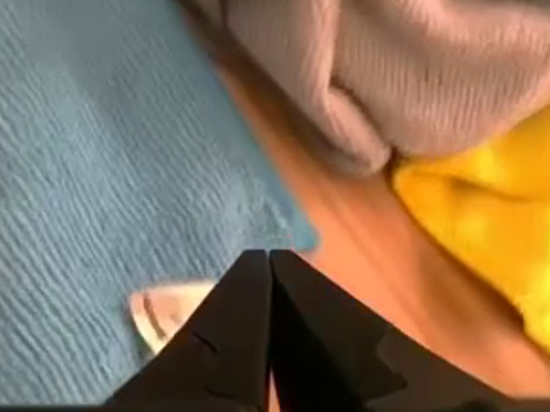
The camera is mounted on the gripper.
Input: Find the distance between the small white tag near <165, 314> and the camera. Use inches. Number only.
Output: 5.8
Input: How much further from the camera does the point at <445, 212> appear to be than the point at <31, 337> (inches)? Number only.
Output: 1.9
Input: Of the point at <34, 280> and the point at <201, 178>, which one is farther from the camera?
Output: point at <201, 178>
Input: What depth would a depth sensor at the camera report for the point at <486, 87> (inches)? Number only.
Output: 6.1
Input: From the camera's point of view, is the point at <233, 254> more than 3 in away?
Output: yes
Input: Let me check the distance from the point at <486, 87> to the small white tag near <165, 314>. Use inches. Number only.
Output: 3.8
